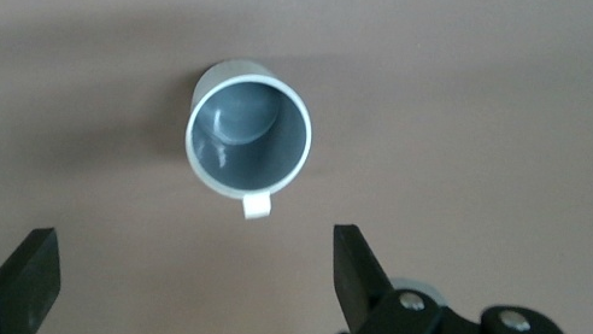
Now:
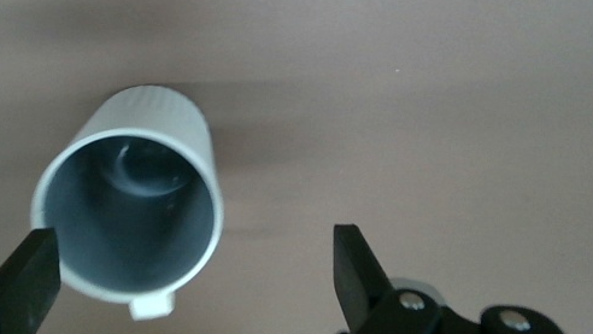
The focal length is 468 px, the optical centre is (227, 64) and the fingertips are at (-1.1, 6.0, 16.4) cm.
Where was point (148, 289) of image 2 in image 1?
[258, 189]
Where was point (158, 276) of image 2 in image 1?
[263, 182]
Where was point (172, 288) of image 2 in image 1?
[272, 191]
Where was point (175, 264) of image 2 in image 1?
[273, 175]
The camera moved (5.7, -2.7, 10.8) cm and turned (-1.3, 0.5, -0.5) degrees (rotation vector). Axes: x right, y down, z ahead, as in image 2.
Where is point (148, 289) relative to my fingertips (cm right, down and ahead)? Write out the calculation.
Match in image 1: (258, 189)
Lens distortion: small
Without the rotation = (258, 189) rotated by (1.3, -0.5, 0.5) degrees = (253, 178)
Disparity in y = 178 − 289 = -111 px
Pixels from centre = 178 − 64 = 114 px
Depth = (focal length × move down − pixels from centre × move ahead) / disparity = (468 × (-2.7) − 114 × 10.8) / (-111) = (-1263.6 − 1231.2) / (-111) = -2494.8 / (-111) = 22.5 cm
Right of the camera = (x − centre x) × depth / focal length = (148 − 227) × 22.5 / 468 = -3.8 cm
Down from the camera = (y − centre y) × depth / focal length = (289 − 64) × 22.5 / 468 = 10.8 cm
Offset = (right, down, depth) − fingertips = (-3.8, 10.8, 22.5) − (-1.1, 6.0, 16.4) = (-2.7, 4.8, 6.1) cm
Between the fingers? no
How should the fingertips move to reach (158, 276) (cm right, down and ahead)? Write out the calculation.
Match in image 1: (263, 182)
Lens distortion: small
Without the rotation = (263, 182) rotated by (1.3, -0.5, 0.5) degrees = (258, 171)
Disparity in y = 171 − 276 = -105 px
Pixels from centre = 171 − 64 = 107 px
Depth = (focal length × move down − pixels from centre × move ahead) / disparity = (468 × (-2.7) − 107 × 10.8) / (-105) = (-1263.6 − 1155.6) / (-105) = -2419.2 / (-105) = 23.0 cm
Right of the camera = (x − centre x) × depth / focal length = (158 − 227) × 23.0 / 468 = -3.4 cm
Down from the camera = (y − centre y) × depth / focal length = (276 − 64) × 23.0 / 468 = 10.4 cm
Offset = (right, down, depth) − fingertips = (-3.4, 10.4, 23.0) − (-1.1, 6.0, 16.4) = (-2.3, 4.4, 6.6) cm
Between the fingers? no
